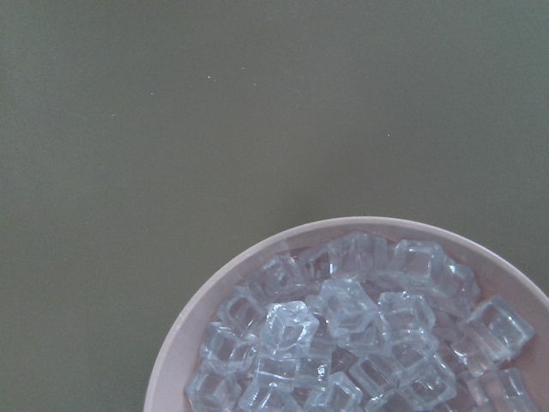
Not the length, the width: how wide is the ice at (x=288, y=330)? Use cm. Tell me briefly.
Looks like 2.7 cm.
